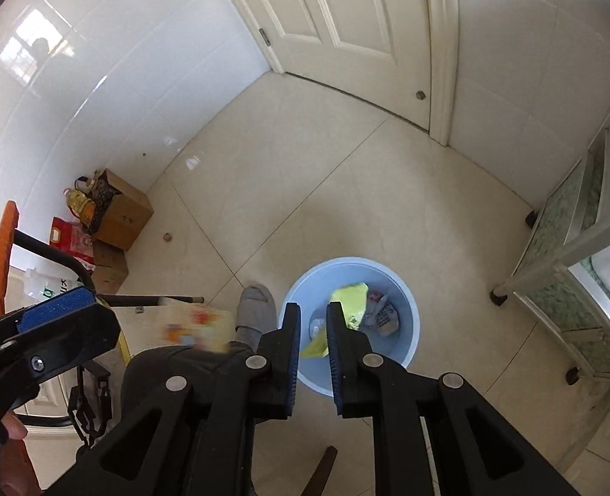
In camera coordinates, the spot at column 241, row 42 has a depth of 100.1 cm.
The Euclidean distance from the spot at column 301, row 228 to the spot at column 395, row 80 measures 60.0 cm.
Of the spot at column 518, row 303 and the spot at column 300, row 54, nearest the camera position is the spot at column 518, row 303.
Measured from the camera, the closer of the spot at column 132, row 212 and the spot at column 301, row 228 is the spot at column 301, row 228.
